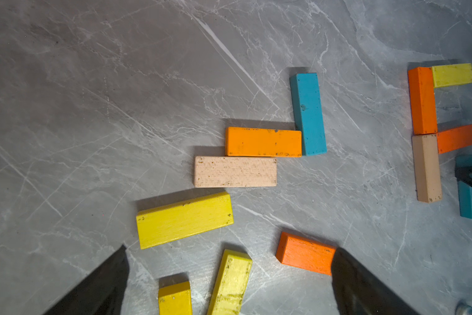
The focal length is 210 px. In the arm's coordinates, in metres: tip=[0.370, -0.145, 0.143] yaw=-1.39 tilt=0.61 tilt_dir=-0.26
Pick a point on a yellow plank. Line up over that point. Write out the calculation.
Yellow plank: at (175, 306)
Spot straight below the gripper: (199, 207)
Gap right in the image ≈ -0.020 m
Gap up in the image ≈ -0.083 m
Image right, in the arm's axes = (cos(yaw), sin(yaw)) = (cos(-1.39), sin(-1.39)) = (0.180, -0.984)
Image up, in the arm's axes = (-sin(yaw), cos(yaw)) = (0.984, 0.180)
Move = gap right × image right + gap up × image up = -0.020 × (0.180, -0.984) + (-0.083) × (0.984, 0.180) = (-0.085, 0.005) m
Target = tip + move = (0.370, -0.145) + (-0.085, 0.005) = (0.285, -0.140) m
Length of the move = √((-0.085)² + 0.005²) = 0.085 m
Lined up before moving (within 0.02 m)? 0.085 ≥ 0.02, so no
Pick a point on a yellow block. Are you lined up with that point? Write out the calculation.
Yellow block: at (167, 223)
Spot straight below the gripper: (199, 207)
Gap right in the image ≈ -0.029 m
Gap up in the image ≈ -0.012 m
Image right, in the arm's axes = (cos(yaw), sin(yaw)) = (cos(-1.39), sin(-1.39)) = (0.180, -0.984)
Image up, in the arm's axes = (-sin(yaw), cos(yaw)) = (0.984, 0.180)
Move = gap right × image right + gap up × image up = -0.029 × (0.180, -0.984) + (-0.012) × (0.984, 0.180) = (-0.017, 0.026) m
Target = tip + move = (0.370, -0.145) + (-0.017, 0.026) = (0.353, -0.119) m
Length of the move = √((-0.017)² + 0.026²) = 0.031 m
Lined up (within 0.02 m)? 0.031 ≥ 0.02, so no
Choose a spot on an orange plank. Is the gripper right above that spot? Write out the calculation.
Orange plank: at (303, 253)
Spot straight below the gripper: (199, 207)
Gap right in the image ≈ 0.116 m
Gap up in the image ≈ -0.055 m
Image right, in the arm's axes = (cos(yaw), sin(yaw)) = (cos(-1.39), sin(-1.39)) = (0.180, -0.984)
Image up, in the arm's axes = (-sin(yaw), cos(yaw)) = (0.984, 0.180)
Move = gap right × image right + gap up × image up = 0.116 × (0.180, -0.984) + (-0.055) × (0.984, 0.180) = (-0.033, -0.124) m
Target = tip + move = (0.370, -0.145) + (-0.033, -0.124) = (0.337, -0.269) m
Length of the move = √((-0.033)² + (-0.124)²) = 0.128 m
Lined up (within 0.02 m)? 0.128 ≥ 0.02, so no
